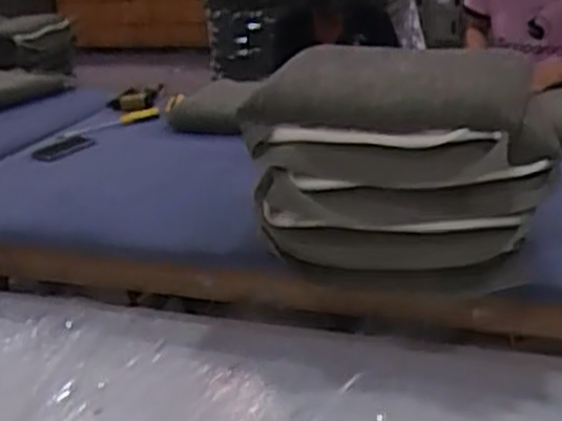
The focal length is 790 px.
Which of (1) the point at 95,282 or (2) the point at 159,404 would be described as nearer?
(2) the point at 159,404

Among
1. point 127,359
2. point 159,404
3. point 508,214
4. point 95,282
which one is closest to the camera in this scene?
point 508,214

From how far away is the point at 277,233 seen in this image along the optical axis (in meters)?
1.261

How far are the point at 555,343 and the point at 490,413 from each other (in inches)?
8.74

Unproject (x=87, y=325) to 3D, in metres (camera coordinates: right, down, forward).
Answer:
(-0.363, 0.217, 1.514)

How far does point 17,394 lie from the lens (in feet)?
4.300

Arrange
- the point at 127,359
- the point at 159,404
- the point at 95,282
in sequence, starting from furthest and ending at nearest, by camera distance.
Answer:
the point at 95,282 > the point at 127,359 > the point at 159,404

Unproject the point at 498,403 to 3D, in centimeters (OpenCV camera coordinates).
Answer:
(33.1, 29.4, 120.3)

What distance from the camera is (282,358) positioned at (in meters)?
1.331

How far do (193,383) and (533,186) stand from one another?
63.3 cm

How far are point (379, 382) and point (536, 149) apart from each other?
1.439 feet

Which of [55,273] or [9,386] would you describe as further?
[55,273]

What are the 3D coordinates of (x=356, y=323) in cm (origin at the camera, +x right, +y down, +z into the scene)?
(14.0, 20.9, 146.6)

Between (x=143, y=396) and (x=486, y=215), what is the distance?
0.622 metres

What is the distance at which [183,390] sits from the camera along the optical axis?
131.3 centimetres

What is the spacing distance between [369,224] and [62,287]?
742 millimetres

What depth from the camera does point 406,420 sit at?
3.854ft

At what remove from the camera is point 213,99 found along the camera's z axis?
2074 millimetres

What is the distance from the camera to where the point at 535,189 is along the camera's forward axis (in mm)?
1151

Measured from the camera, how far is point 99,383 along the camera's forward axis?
130.8cm

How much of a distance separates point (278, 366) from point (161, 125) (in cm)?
110.8

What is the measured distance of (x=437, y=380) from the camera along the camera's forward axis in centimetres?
126.4

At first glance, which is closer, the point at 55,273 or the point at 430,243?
the point at 430,243
